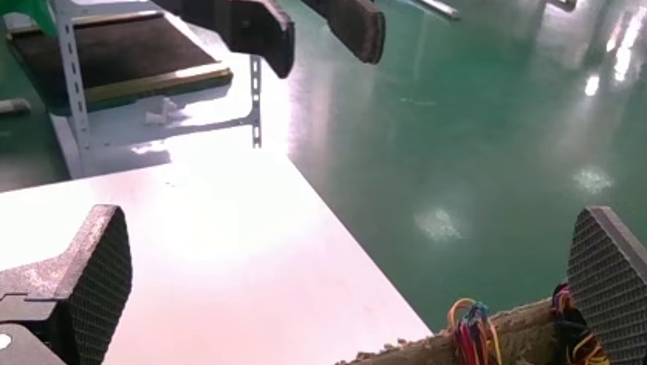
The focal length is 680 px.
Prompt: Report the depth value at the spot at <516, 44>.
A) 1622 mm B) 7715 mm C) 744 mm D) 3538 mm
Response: D

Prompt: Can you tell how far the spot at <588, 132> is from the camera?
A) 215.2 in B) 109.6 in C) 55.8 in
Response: B

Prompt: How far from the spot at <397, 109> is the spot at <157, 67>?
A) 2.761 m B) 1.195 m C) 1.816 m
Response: B

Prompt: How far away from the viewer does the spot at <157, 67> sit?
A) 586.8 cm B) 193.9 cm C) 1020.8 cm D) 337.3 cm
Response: B

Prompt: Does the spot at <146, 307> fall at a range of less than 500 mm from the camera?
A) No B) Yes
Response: A

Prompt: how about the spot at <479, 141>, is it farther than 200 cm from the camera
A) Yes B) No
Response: A

